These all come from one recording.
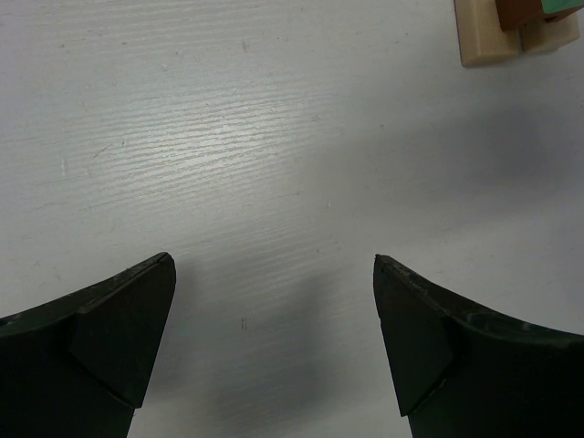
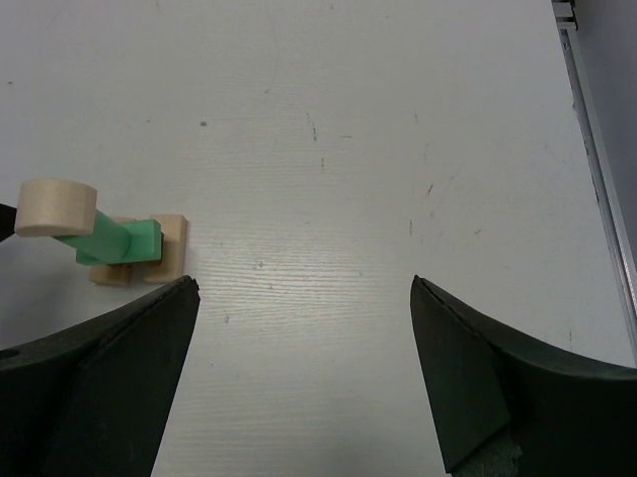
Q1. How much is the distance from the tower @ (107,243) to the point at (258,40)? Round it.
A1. Approx. 28 centimeters.

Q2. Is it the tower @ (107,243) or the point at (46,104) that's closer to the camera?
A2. The tower @ (107,243).

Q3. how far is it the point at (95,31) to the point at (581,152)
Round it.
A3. Approx. 53 centimeters.

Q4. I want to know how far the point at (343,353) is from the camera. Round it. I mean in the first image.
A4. Approx. 21 centimeters.

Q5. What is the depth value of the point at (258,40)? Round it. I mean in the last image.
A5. Approx. 43 centimeters.

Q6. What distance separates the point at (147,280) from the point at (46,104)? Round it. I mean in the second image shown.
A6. Approx. 22 centimeters.

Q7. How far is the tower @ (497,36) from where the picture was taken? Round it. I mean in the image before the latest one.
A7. Approx. 21 centimeters.

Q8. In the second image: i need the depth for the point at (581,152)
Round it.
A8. Approx. 40 centimeters.

